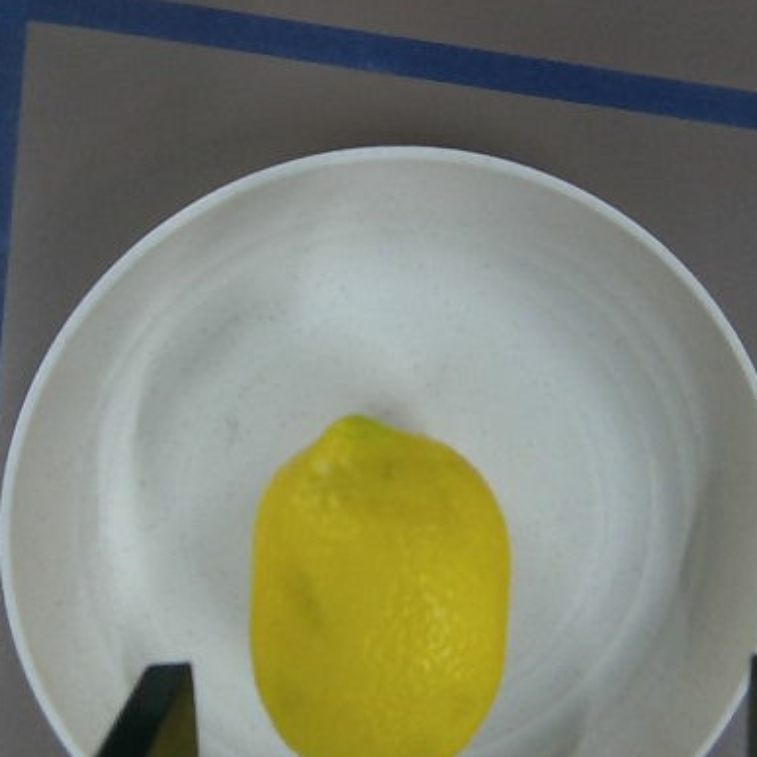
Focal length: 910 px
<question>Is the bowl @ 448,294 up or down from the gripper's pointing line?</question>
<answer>up</answer>
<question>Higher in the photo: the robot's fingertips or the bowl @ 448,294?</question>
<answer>the bowl @ 448,294</answer>
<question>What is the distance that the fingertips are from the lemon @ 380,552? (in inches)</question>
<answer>1.5in</answer>
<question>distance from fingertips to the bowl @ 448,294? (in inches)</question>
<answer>4.4in</answer>
